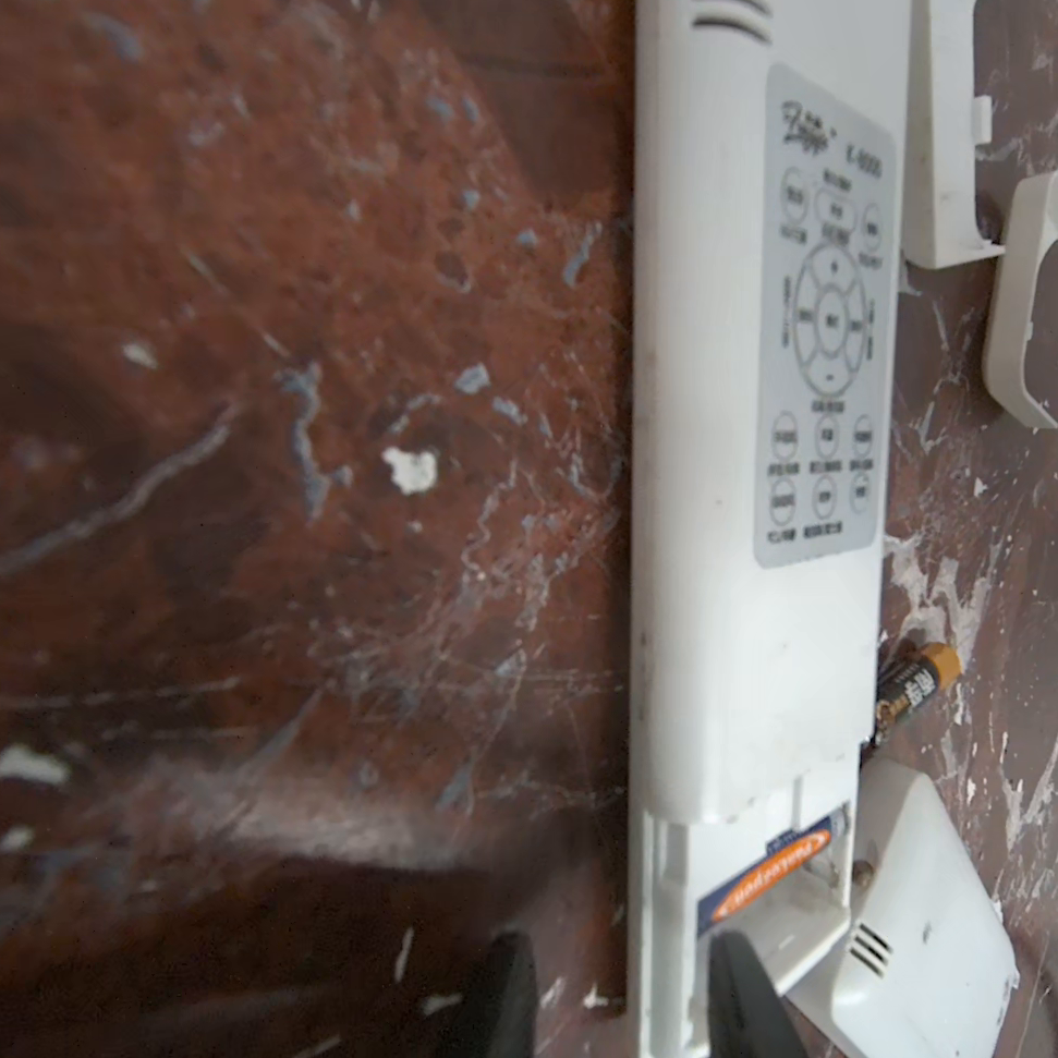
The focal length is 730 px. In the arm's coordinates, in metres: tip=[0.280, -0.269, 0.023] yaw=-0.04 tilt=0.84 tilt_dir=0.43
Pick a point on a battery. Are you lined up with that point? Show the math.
Battery: pixel (764, 884)
Where the gripper would land if lowered vertically: (546, 935)
Offset right in the picture ≈ 0.034 m
Offset up in the picture ≈ -0.001 m
Picture right, in the arm's axes = (cos(yaw), sin(yaw)) = (cos(-0.04), sin(-0.04)) = (0.999, -0.040)
Picture up, in the arm's axes = (-sin(yaw), cos(yaw)) = (0.040, 0.999)
Move = offset right × picture right + offset up × picture up = 0.034 × (0.999, -0.040) + (-0.001) × (0.040, 0.999) = (0.034, -0.002) m
Target = tip + move = (0.280, -0.269) + (0.034, -0.002) = (0.314, -0.271) m
Length of the move = √(0.034² + (-0.002)²) = 0.034 m
Lined up (within 0.02 m)? 0.034 ≥ 0.02, so no
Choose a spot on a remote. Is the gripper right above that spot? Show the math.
Remote: pixel (758, 246)
Where the gripper would land if lowered vertically: (546, 935)
Offset right in the picture ≈ 0.020 m
Offset up in the picture ≈ 0.088 m
Picture right, in the arm's axes = (cos(yaw), sin(yaw)) = (cos(-0.04), sin(-0.04)) = (0.999, -0.040)
Picture up, in the arm's axes = (-sin(yaw), cos(yaw)) = (0.040, 0.999)
Move = offset right × picture right + offset up × picture up = 0.020 × (0.999, -0.040) + 0.088 × (0.040, 0.999) = (0.024, 0.087) m
Target = tip + move = (0.280, -0.269) + (0.024, 0.087) = (0.304, -0.182) m
Length of the move = √(0.024² + 0.087²) = 0.090 m
Lined up (within 0.02 m)? 0.090 ≥ 0.02, so no
